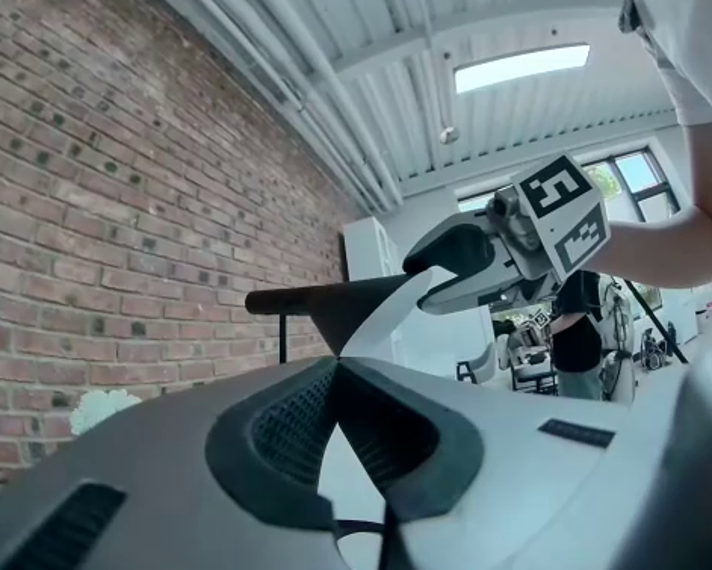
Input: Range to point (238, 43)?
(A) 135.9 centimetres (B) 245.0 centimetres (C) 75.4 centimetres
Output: C
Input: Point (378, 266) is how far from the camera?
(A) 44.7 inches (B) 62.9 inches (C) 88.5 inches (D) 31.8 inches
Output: B
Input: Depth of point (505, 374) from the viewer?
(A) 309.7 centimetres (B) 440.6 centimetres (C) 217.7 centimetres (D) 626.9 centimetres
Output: C
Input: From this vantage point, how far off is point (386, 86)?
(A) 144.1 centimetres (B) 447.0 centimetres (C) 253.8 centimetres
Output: A
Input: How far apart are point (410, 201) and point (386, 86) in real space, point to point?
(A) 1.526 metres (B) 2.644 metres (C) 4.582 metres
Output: A
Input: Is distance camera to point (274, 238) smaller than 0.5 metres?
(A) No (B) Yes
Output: A
